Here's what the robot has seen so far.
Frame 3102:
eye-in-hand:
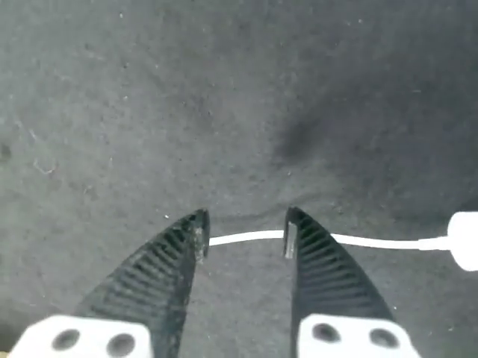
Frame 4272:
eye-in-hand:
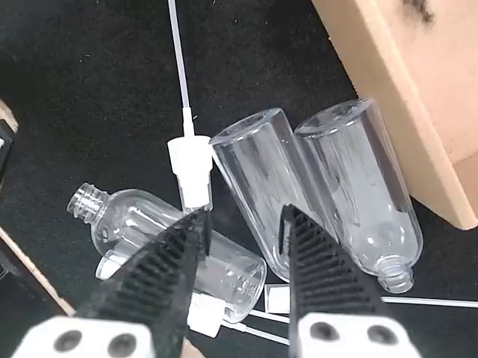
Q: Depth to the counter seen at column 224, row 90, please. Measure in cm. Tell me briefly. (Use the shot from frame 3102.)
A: 13cm, roughly.
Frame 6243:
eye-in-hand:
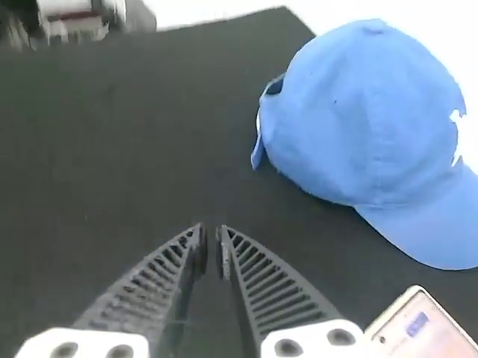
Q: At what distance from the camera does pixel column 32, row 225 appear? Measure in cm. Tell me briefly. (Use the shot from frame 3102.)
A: Depth: 17cm.
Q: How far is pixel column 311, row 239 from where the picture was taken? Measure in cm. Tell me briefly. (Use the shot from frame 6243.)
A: It's 29cm away.
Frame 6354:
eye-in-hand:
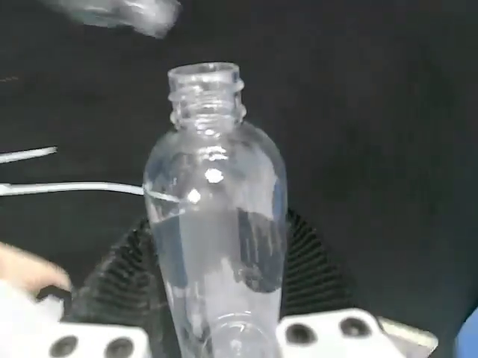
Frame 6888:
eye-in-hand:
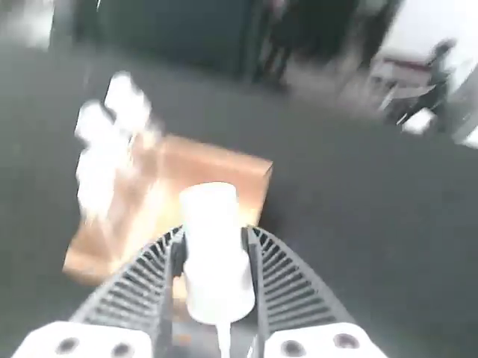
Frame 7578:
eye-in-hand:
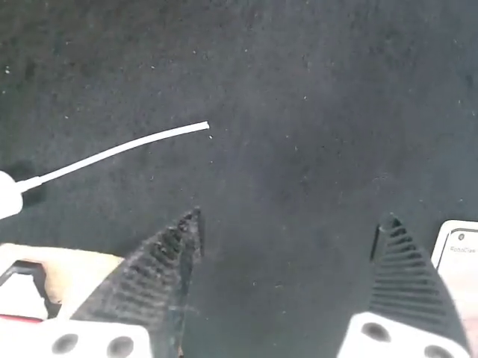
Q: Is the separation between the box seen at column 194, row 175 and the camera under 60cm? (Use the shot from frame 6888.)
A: yes
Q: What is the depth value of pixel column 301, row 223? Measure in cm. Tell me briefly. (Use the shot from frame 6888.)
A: Roughly 36cm from the viewpoint.
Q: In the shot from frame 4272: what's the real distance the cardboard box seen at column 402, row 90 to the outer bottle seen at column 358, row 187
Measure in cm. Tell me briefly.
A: They're about 5cm apart.
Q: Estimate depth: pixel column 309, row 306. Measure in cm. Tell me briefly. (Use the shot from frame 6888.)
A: Maybe 9cm.
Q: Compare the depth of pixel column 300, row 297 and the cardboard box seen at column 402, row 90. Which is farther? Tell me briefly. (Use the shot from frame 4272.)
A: The cardboard box seen at column 402, row 90 is farther.
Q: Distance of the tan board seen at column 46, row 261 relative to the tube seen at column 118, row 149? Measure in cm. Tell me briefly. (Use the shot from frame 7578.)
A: About 8cm, straight-line.
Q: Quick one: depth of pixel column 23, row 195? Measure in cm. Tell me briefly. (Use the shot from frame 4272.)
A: Pixel column 23, row 195 sits about 20cm away.
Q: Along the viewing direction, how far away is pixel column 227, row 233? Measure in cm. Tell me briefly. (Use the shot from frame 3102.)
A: 16cm or so.
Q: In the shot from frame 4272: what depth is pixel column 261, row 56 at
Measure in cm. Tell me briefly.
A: About 18cm from the camera.
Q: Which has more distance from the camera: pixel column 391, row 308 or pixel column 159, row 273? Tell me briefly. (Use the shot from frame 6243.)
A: Pixel column 391, row 308 is more distant.
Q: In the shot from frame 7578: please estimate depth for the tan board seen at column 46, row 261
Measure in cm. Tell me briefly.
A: It's about 19cm away.
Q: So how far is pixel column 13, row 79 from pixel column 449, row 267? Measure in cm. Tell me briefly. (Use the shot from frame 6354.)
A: Straight line: 32cm.
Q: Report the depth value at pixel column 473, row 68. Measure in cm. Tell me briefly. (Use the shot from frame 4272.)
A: It's about 18cm away.
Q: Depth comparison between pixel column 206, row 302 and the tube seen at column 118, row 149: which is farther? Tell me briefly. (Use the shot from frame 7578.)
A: Pixel column 206, row 302 is the farther one.
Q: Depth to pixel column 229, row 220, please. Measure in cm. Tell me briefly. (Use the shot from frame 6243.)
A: 28cm.
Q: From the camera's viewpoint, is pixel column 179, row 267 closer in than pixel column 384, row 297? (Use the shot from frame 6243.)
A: yes
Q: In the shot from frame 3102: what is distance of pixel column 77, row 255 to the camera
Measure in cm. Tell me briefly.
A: Close to 18cm.
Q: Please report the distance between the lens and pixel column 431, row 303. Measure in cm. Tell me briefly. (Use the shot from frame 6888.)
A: 32cm.
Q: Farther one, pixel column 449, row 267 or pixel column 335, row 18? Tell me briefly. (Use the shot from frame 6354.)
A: It would be pixel column 449, row 267.
